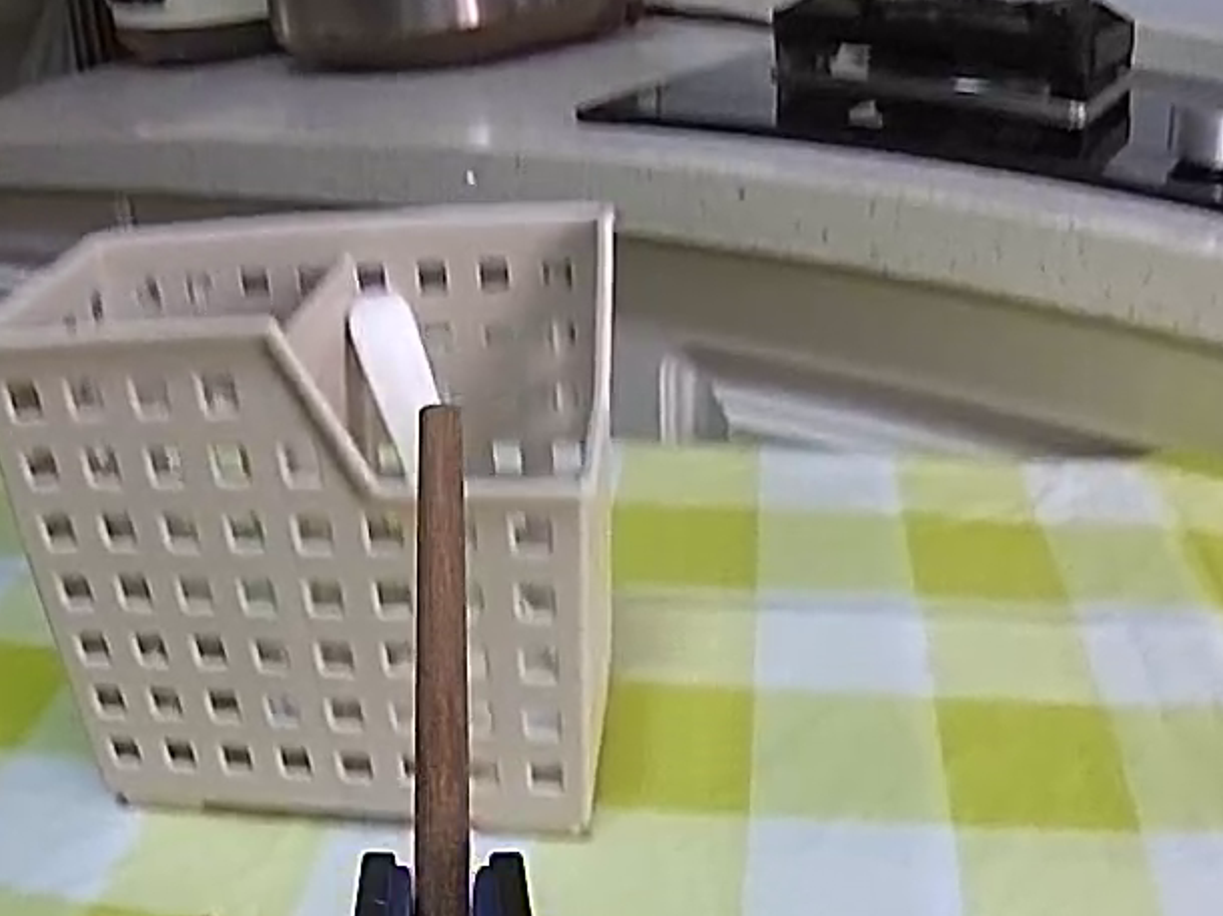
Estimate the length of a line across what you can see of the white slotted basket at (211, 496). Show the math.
Physical size ≈ 16.2 cm
Edges: (287, 219), (287, 810)
Size in pixels = 810 - 219 = 591 px
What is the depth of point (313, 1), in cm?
90.4
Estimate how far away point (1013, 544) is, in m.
0.428
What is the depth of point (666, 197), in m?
0.578
